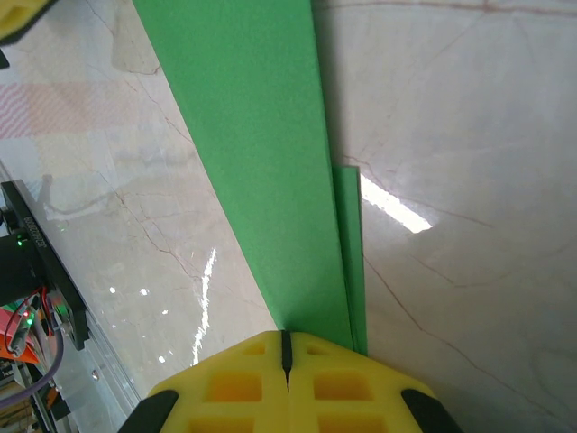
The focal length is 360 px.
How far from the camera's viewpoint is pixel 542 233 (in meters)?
0.047

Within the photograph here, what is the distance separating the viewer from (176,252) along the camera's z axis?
0.428 feet

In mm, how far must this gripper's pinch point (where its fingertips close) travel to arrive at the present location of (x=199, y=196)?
52

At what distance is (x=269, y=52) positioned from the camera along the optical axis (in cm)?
6.7

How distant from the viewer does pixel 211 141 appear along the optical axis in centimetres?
9.1

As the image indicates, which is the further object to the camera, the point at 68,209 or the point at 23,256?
the point at 23,256

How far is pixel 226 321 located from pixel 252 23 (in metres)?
0.089

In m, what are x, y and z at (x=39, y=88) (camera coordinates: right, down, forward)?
(-0.137, -0.072, 0.196)

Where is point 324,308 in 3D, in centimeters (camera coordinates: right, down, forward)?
(0.9, 2.1, 8.1)

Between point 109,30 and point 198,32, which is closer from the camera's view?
point 198,32

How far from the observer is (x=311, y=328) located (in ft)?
0.283

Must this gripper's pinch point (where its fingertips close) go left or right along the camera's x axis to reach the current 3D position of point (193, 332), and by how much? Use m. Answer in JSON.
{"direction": "left", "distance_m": 0.038}

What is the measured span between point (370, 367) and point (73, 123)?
0.174 metres

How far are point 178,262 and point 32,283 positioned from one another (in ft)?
0.897

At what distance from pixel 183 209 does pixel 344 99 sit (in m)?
0.072

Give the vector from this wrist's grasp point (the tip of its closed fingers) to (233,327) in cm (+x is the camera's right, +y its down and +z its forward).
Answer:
(-1.8, 0.1, 2.4)

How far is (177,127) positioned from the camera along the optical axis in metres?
0.104

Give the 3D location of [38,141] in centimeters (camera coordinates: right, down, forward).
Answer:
(-16.4, -5.1, 23.4)

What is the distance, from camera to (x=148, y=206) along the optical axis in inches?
5.37

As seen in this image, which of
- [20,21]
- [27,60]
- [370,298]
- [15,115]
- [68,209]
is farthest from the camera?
[15,115]

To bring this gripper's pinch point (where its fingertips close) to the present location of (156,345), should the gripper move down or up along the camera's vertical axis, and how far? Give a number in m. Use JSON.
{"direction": "down", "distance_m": 0.030}

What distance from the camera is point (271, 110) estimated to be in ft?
0.236

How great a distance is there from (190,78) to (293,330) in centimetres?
6.9

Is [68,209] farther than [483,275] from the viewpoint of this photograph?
Yes

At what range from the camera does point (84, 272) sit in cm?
25.1

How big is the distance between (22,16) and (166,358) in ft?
0.491

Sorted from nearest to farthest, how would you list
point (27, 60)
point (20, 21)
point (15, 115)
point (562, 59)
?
1. point (562, 59)
2. point (20, 21)
3. point (27, 60)
4. point (15, 115)
